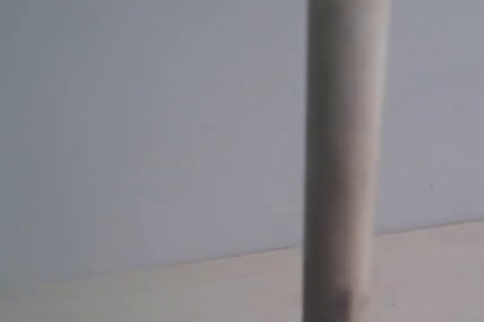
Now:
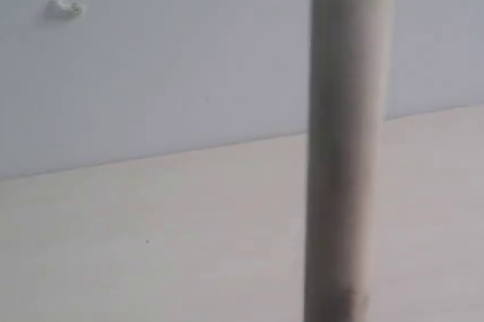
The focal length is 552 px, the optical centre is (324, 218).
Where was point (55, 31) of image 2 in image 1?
hidden
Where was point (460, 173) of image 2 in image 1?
out of view
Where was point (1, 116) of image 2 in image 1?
[281, 204]
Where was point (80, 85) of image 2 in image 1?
hidden
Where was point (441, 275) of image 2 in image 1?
out of view
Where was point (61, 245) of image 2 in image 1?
hidden
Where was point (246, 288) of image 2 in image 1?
out of view
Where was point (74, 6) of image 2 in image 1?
hidden
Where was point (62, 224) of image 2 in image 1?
hidden
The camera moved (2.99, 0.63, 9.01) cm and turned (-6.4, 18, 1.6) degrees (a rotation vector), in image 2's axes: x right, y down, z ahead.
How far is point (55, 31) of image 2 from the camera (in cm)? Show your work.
Match in image 1: hidden, so can't triangulate
Depth: about 39.7 cm
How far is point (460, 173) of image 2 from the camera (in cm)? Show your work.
Match in image 1: out of view, so can't triangulate
Depth: about 40.2 cm
